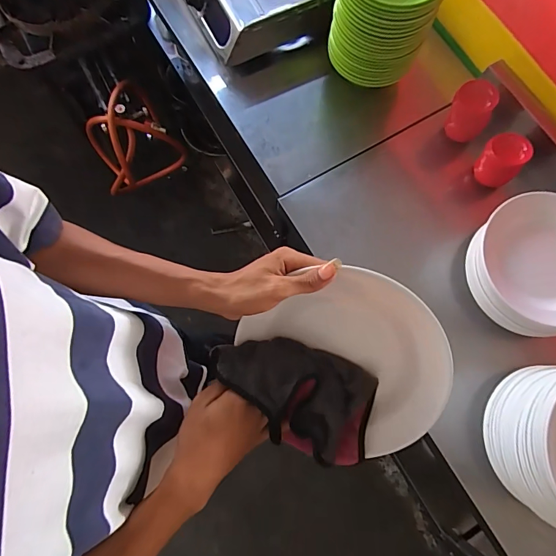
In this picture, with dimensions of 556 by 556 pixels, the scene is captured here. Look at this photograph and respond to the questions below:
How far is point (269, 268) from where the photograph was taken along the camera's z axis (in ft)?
1.265

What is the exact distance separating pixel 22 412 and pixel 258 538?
1.550 meters

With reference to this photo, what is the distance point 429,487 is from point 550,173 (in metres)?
1.123

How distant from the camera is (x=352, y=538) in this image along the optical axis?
148.6 cm

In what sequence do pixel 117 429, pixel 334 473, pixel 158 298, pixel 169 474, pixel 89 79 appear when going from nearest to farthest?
1. pixel 117 429
2. pixel 169 474
3. pixel 158 298
4. pixel 89 79
5. pixel 334 473

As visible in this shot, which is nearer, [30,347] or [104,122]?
[30,347]

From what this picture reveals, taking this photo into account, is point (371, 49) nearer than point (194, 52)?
Yes

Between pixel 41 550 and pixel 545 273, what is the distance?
75.1 centimetres

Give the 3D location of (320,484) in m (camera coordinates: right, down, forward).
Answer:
(0.161, 0.790, 1.535)

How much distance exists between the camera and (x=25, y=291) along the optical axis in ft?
0.918

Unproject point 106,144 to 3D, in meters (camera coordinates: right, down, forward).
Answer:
(-0.486, -0.379, 1.119)

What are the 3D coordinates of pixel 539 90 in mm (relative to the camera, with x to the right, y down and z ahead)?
(511, -367, 773)

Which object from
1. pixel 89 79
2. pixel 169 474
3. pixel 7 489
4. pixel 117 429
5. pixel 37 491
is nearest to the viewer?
pixel 7 489

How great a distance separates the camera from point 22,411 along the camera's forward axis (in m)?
0.243

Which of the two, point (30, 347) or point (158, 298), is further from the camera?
point (158, 298)

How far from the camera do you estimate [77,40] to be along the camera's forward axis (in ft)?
3.253

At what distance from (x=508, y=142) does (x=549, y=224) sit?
6.53 inches

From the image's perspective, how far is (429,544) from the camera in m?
1.418

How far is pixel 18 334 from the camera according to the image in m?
0.255

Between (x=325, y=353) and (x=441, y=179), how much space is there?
26.20 inches

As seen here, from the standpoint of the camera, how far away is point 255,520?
1527 mm

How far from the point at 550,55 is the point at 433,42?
26.0 cm

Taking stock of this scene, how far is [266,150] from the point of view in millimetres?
814
